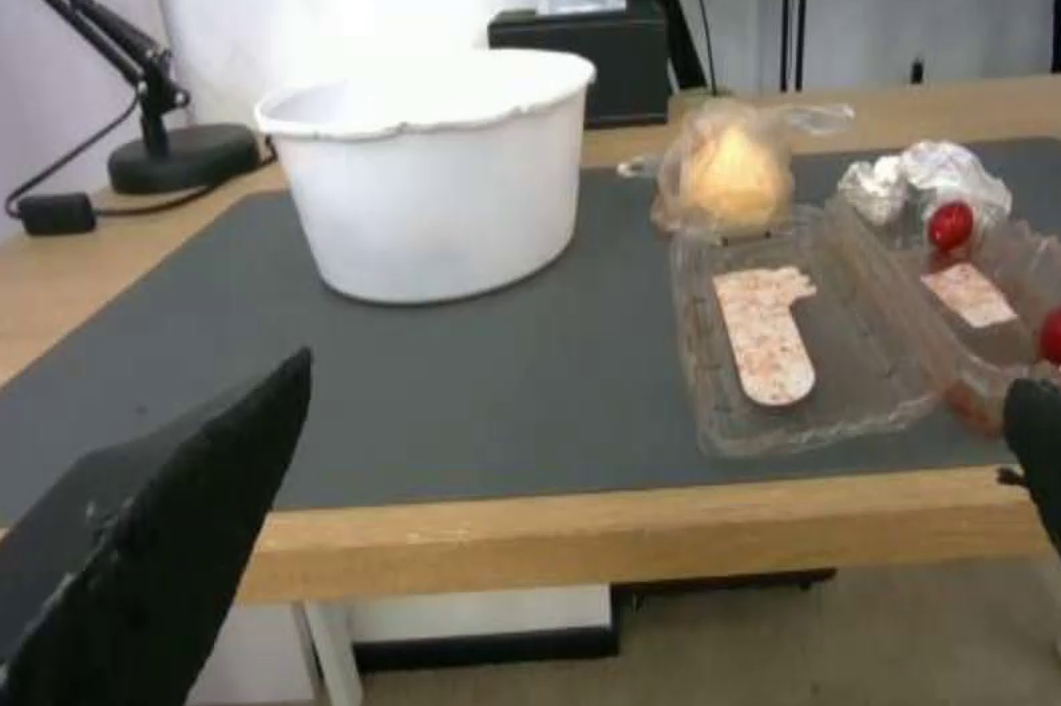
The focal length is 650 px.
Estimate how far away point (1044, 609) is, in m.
1.239
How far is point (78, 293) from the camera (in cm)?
49.2
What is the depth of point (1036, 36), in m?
2.939
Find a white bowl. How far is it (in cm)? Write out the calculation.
Position in the image: (432, 167)
Opposite edges: (299, 213), (581, 140)
Apparent size = √((581 - 299)² + (213 - 140)²) = 291 px
Actual size ≈ 19.0 cm
Distance = focal length · actual size / apparent size = 650 · 19.0 / 291 = 42.4 cm
